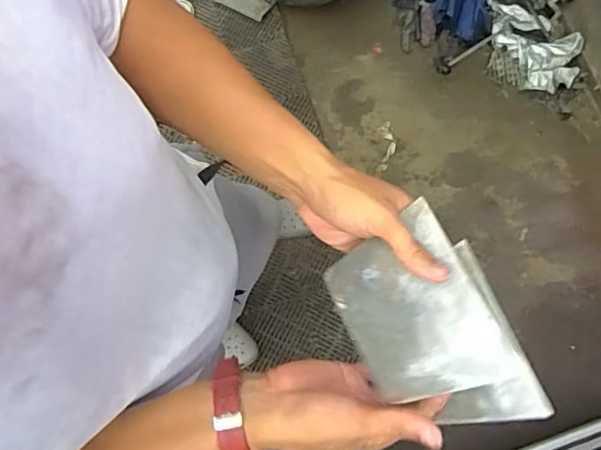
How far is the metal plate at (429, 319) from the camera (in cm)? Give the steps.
Edge pixels: (413, 201), (506, 380)
Real span ~ 15.5 cm
Span in the image = sqrt((506 - 413)**2 + (380 - 201)**2) = 202 px
Focal length ~ 540 px
Distance from the camera = focal length * real span / span in the image = 540 * 15.5 / 202 = 41.4 cm
